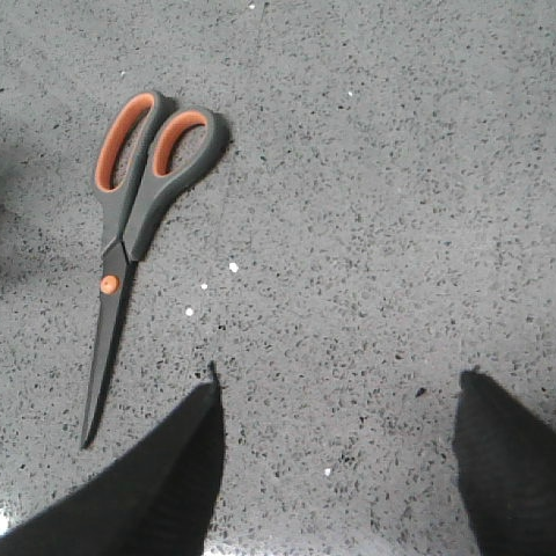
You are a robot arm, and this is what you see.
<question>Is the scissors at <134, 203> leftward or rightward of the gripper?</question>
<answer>Hmm, left.</answer>
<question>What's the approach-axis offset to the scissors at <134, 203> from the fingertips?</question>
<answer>About 20.6 cm.</answer>
